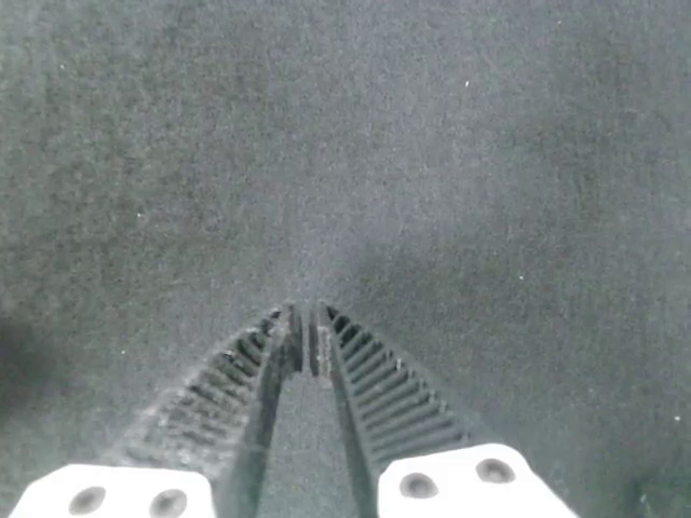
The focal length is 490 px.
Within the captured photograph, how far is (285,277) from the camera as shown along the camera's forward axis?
17.4 cm

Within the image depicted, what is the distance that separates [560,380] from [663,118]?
0.110 metres

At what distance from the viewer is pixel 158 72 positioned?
17.9cm

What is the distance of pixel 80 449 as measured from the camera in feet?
0.537

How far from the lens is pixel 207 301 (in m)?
0.172

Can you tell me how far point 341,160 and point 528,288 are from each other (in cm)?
8.2

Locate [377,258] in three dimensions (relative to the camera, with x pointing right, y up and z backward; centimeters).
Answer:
(1.4, -0.2, -17.7)

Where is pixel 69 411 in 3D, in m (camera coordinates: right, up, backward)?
(-0.091, -0.054, -0.166)

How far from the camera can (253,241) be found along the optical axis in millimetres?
175

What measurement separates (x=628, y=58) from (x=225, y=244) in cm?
16.9

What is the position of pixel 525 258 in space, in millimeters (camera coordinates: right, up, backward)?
(67, -2, -178)

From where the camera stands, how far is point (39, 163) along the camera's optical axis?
17.5cm

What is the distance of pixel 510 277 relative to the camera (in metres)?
0.177

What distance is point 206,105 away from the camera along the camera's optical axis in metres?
0.181

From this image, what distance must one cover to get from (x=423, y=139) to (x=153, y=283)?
0.111 meters

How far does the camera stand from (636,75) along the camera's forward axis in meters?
0.189

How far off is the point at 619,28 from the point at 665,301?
0.106 m

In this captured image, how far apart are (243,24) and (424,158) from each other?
0.085m
